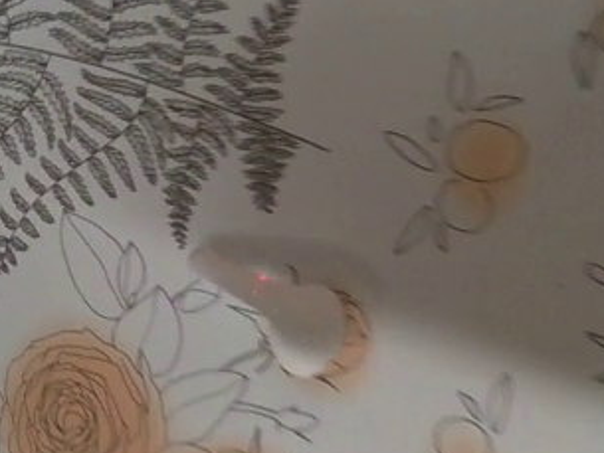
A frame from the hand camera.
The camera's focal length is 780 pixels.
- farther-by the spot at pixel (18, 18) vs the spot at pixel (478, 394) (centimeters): 3.1
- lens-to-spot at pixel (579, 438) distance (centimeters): 13.1
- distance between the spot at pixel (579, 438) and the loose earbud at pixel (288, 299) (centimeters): 5.5
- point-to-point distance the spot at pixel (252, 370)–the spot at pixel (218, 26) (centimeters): 6.8
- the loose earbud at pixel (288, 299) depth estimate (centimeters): 14.6
